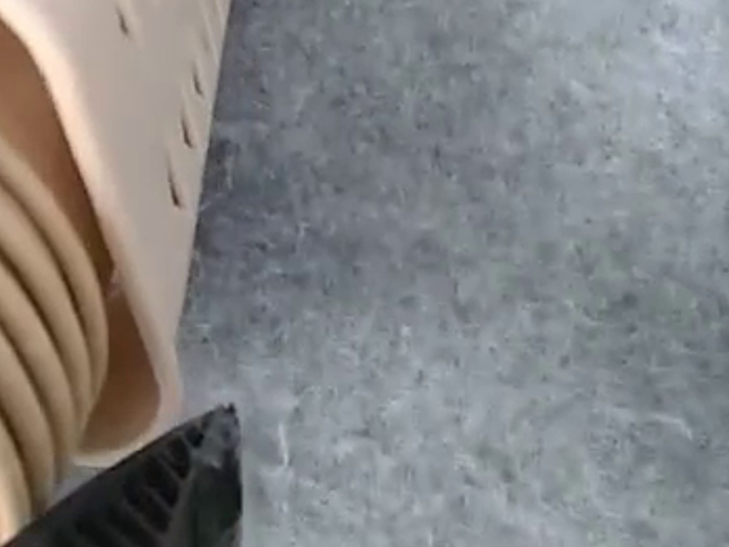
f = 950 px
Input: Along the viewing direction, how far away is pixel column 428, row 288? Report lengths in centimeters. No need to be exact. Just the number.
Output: 23
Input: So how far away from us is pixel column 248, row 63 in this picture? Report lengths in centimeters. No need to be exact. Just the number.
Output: 25
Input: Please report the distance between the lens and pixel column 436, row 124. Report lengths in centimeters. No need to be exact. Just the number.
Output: 24
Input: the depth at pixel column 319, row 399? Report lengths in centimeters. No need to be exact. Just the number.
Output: 23
